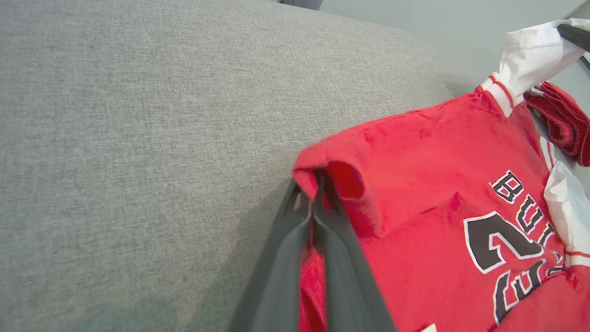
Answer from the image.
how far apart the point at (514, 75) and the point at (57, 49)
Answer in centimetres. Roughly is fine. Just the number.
39
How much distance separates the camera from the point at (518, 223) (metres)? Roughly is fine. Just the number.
0.23
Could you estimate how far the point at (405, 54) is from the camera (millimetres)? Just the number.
310
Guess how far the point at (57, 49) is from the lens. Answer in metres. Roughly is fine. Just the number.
0.14
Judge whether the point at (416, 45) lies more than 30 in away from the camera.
nope
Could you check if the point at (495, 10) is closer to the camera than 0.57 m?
nope
